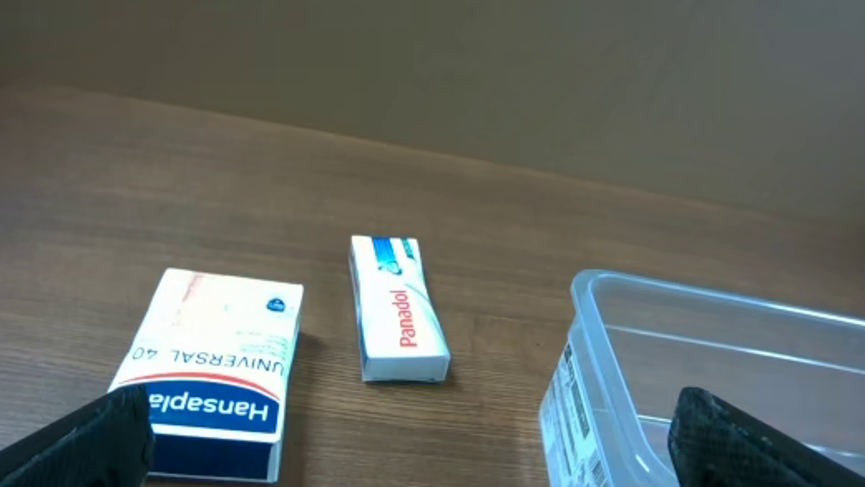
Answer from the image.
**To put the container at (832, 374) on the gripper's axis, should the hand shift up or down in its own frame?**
Down.

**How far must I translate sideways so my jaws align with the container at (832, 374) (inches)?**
9.1 inches to the right.

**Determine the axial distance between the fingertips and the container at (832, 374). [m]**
0.158 metres.

